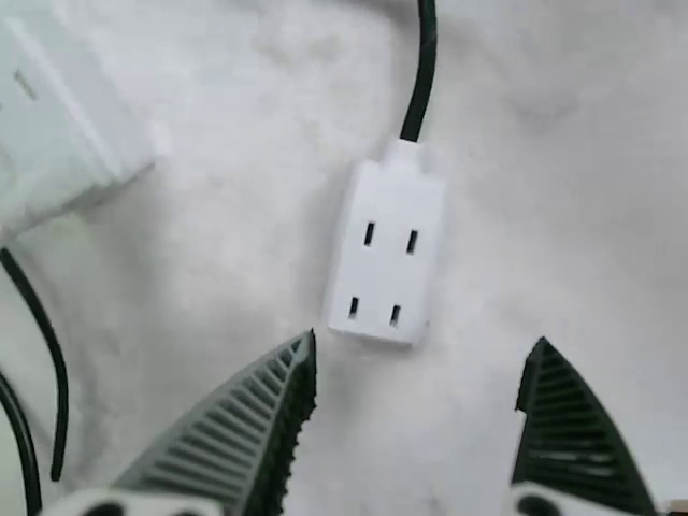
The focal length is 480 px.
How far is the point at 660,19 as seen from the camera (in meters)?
0.129

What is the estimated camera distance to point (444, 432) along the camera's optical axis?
17.4 centimetres

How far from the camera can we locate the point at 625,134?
0.138 metres

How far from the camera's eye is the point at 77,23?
139 mm

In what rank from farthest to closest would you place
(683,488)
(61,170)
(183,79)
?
(683,488) → (183,79) → (61,170)

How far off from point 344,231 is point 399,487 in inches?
4.04

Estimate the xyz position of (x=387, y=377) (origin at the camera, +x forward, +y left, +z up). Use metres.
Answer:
(0.169, -0.015, -0.041)

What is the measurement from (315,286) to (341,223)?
0.023 m

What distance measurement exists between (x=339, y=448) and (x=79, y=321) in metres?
0.103

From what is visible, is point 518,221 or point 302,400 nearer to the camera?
point 302,400

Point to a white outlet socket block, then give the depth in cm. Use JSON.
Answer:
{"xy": [387, 263], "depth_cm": 15.1}

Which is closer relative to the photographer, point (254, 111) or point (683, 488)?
point (254, 111)

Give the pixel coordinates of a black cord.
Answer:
(421, 75)

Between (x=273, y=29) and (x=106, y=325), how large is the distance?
0.113 meters

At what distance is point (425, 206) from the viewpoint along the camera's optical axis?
14.6 centimetres

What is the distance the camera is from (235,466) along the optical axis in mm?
85

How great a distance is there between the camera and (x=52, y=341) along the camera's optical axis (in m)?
0.161

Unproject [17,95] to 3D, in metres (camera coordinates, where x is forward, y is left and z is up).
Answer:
(0.123, 0.083, 0.042)

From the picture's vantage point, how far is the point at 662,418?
0.166m
